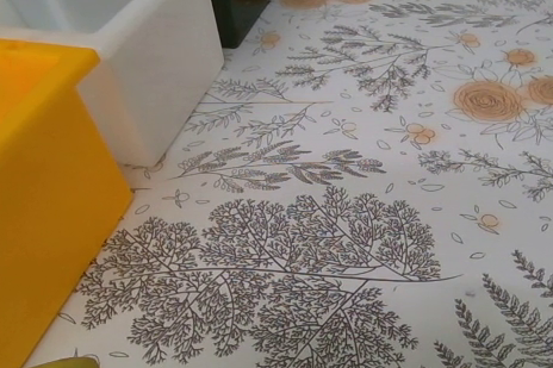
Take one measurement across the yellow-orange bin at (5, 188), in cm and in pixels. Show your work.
Real size ~ 11.7 cm
Opposite edges: (38, 43), (38, 341)
Apparent size = 341 - 43 = 298 px
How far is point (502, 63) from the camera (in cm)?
30.2
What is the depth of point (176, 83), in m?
0.25
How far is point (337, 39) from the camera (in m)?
0.33
